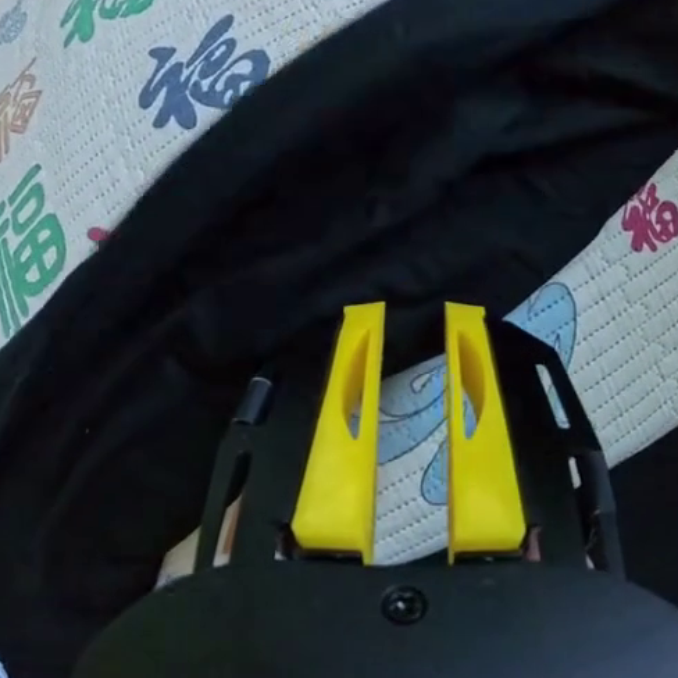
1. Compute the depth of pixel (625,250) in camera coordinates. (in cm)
21.6
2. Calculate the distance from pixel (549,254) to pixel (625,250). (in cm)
6.5
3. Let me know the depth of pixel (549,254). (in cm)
21.9
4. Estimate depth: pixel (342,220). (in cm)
21.9
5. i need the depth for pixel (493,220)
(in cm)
21.7
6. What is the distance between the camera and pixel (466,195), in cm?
21.8
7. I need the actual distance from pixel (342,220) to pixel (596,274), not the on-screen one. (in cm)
17.3
